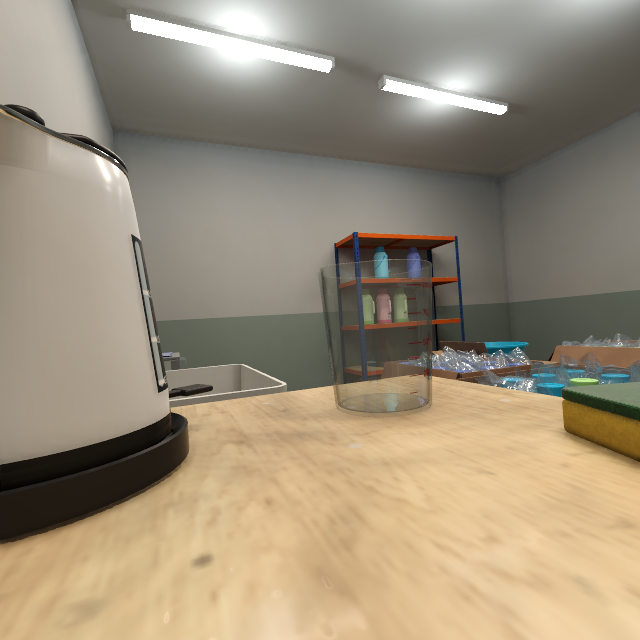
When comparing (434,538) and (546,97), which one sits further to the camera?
(546,97)

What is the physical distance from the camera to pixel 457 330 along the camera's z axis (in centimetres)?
423.9

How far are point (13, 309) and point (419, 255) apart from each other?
3792 millimetres

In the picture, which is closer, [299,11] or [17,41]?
[17,41]

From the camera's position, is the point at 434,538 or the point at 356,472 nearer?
the point at 434,538

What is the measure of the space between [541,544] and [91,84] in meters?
2.983

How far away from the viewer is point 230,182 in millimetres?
3318

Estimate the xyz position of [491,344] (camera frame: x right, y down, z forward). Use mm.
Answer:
(1155, 165, 2407)

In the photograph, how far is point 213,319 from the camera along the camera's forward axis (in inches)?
126.57

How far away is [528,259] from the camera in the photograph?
14.043 ft

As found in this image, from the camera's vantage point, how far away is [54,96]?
1442 mm

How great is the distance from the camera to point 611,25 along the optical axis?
2210 mm

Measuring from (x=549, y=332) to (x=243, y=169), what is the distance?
12.343 ft

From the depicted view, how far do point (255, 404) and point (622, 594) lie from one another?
36.2 centimetres

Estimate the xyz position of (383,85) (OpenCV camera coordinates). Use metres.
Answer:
(0.450, -1.661, 2.532)

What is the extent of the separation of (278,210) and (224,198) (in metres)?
0.514

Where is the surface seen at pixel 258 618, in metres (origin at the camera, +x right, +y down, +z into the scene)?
(-0.019, 0.093, 0.111)

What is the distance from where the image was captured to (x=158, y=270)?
10.049 ft

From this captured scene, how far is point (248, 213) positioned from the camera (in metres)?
3.369

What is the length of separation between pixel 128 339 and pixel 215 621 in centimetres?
16.5

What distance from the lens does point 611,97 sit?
2.974 meters

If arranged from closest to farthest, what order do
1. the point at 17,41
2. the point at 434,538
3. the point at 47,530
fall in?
the point at 434,538 → the point at 47,530 → the point at 17,41

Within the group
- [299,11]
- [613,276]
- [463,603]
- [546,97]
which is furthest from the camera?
[613,276]
